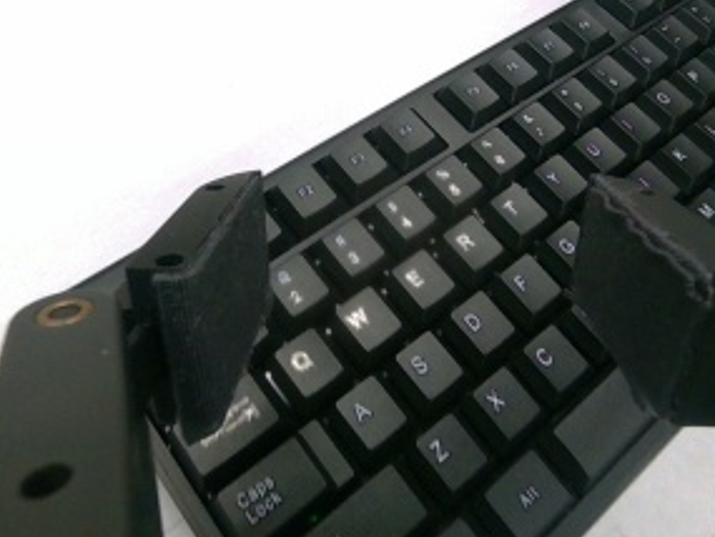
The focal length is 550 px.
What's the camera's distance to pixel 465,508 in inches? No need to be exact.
about 5 inches
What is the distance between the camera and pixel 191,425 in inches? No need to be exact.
about 3 inches
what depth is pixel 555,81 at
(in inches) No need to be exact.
about 7 inches
